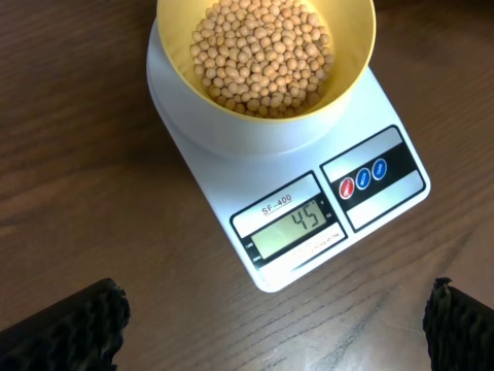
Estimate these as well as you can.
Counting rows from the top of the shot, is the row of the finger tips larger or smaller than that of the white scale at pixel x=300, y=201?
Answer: The row number is larger for the finger tips.
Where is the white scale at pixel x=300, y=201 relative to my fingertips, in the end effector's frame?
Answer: The gripper should go 1cm right, 4cm down and 14cm forward.
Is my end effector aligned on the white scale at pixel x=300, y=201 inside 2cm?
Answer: Nope
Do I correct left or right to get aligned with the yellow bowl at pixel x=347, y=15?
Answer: Right for the yellow bowl.
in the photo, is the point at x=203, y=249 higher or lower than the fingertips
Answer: The point at x=203, y=249 is higher in the photo.
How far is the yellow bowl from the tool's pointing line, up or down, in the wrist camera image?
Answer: Moving 8cm up aligns it.
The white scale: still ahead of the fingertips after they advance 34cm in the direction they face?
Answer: Nope
